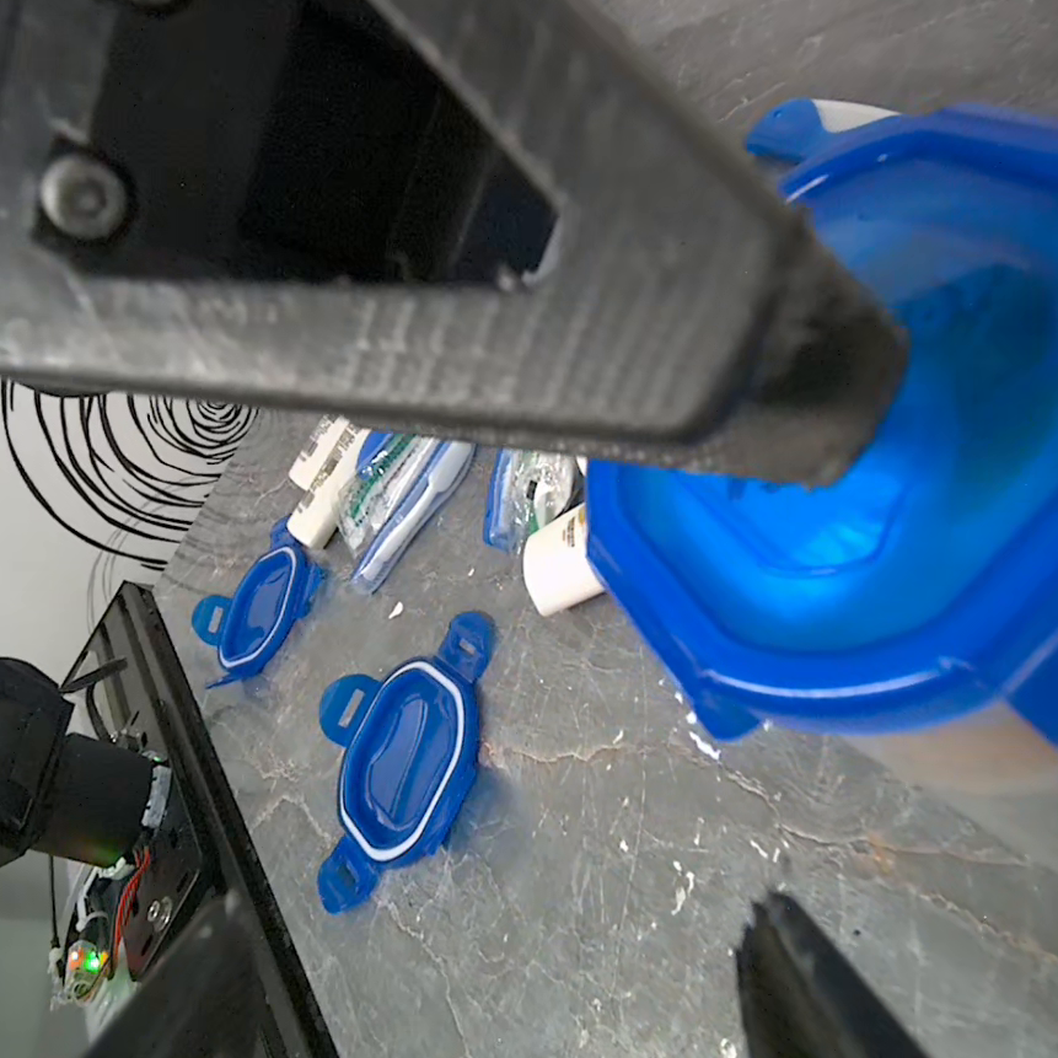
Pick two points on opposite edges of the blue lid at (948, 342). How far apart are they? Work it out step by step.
Physical size ≈ 7.5 cm
Edge pixels: (943, 720), (952, 109)
Size in pixels = √((952 − 943)² + (720 − 109)²) = 611 px
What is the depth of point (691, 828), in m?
0.259
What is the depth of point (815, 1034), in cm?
7.2
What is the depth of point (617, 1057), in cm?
24.2
